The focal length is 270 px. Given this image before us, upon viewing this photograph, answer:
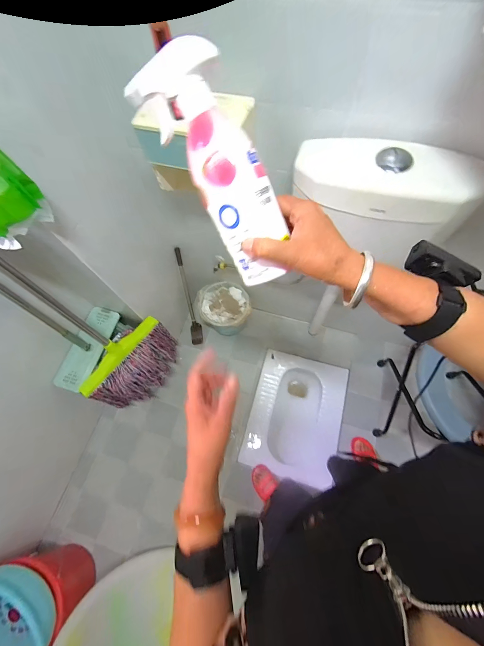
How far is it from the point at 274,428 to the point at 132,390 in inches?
28.15

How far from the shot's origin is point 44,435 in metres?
1.16

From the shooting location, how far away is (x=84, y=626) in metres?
0.86

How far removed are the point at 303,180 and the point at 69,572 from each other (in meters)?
1.44

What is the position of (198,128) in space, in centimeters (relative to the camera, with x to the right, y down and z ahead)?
(-4.0, -18.2, 25.3)

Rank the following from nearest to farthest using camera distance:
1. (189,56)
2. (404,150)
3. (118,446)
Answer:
(189,56), (404,150), (118,446)

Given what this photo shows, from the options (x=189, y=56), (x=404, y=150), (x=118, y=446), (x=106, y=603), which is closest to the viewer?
(x=189, y=56)

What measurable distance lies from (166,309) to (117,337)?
0.993 feet

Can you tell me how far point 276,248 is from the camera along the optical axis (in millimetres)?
259

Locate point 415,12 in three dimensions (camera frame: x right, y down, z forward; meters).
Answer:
(0.291, -0.522, 0.455)

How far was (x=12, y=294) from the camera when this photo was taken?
0.75 meters

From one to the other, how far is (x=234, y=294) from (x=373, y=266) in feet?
3.47

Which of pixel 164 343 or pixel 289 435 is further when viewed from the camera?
pixel 289 435

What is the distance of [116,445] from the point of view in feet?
4.34

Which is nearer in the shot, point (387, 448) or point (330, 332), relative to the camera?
point (387, 448)

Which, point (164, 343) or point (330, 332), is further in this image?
point (330, 332)

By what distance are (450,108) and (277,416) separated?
1.25 m

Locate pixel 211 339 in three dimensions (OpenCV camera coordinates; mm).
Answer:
(-165, 91, 1476)

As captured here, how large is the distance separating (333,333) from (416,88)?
1.06 meters

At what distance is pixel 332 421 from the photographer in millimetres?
1343

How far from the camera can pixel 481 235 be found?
1.15 m

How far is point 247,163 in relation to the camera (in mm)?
253

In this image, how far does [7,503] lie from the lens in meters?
1.06
